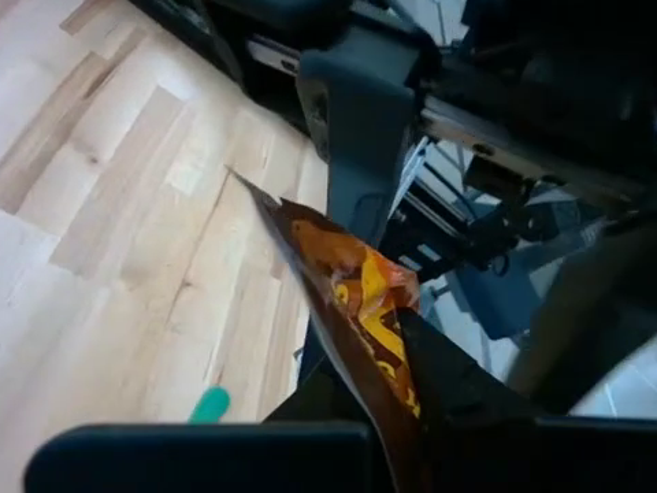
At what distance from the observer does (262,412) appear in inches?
13.65

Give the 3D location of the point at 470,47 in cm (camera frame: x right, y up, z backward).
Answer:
(3.6, 5.1, -11.2)

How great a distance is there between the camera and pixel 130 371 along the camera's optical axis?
29.4 cm

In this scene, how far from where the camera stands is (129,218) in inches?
13.57

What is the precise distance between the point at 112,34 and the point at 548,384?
46.5cm

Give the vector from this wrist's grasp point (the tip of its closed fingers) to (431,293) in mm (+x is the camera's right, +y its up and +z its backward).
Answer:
(417, -176, -1723)

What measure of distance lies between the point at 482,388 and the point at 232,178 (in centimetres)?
40.2

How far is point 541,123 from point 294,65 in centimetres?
7.1

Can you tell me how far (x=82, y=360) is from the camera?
27.9 cm

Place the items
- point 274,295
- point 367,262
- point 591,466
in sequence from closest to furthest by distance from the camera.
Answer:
1. point 591,466
2. point 367,262
3. point 274,295

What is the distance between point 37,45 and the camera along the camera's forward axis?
1.173ft

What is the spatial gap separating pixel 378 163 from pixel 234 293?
29.4 centimetres

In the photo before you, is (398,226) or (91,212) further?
(398,226)

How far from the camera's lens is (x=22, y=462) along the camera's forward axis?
0.237 m

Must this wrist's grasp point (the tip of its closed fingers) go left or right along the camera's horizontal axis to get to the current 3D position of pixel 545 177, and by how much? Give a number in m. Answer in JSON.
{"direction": "right", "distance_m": 0.047}

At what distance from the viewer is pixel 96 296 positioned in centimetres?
30.2

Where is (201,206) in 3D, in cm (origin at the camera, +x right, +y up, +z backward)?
(-11.3, 3.6, -39.9)

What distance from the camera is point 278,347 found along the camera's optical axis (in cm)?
38.6

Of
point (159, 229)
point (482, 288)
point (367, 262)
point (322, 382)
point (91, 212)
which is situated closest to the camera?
point (322, 382)

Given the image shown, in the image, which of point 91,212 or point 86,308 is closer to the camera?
point 86,308

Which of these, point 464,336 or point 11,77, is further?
point 464,336

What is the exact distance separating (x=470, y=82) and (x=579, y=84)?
25 mm

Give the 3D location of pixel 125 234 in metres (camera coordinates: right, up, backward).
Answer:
(-0.153, 0.009, -0.336)

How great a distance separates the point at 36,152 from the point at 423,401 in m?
0.347

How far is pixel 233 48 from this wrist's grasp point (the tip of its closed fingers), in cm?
9.0

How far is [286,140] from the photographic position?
1.739ft

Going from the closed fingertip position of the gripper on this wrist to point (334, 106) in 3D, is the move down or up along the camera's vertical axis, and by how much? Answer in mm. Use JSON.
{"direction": "up", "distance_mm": 54}
